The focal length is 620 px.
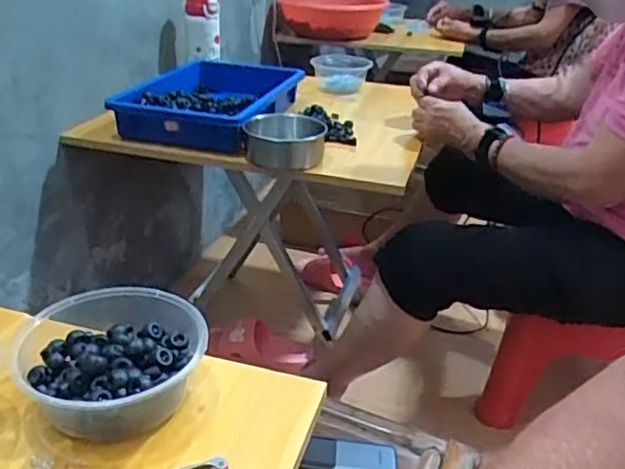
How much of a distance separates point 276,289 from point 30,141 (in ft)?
2.31

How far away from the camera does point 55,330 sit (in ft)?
1.95

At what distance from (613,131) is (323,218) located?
840 mm

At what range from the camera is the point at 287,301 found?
1448mm

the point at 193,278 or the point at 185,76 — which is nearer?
the point at 185,76

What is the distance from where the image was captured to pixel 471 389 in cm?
129.2

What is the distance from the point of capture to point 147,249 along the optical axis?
1420 mm

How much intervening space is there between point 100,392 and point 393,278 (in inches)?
23.64

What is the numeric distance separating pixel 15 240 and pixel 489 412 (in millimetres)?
905

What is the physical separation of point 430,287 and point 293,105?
417mm

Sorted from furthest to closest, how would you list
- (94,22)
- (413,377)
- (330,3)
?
(330,3), (413,377), (94,22)

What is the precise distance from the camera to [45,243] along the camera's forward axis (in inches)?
41.09

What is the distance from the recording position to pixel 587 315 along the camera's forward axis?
98.7 centimetres

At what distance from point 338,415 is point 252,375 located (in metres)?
0.37

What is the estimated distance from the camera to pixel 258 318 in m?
1.40

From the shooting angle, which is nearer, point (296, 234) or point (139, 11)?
point (139, 11)

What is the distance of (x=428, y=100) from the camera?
105.2 centimetres

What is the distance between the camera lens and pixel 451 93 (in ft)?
3.73

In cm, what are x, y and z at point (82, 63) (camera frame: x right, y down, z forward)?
(-37.5, -27.8, 100.8)

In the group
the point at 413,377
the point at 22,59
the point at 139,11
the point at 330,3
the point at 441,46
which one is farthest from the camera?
the point at 441,46

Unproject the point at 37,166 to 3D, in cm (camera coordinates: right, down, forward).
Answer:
(-43.6, -10.8, 97.9)

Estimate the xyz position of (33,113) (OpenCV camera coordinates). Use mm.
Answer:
(-430, -187, 950)

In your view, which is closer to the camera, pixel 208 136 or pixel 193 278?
pixel 208 136
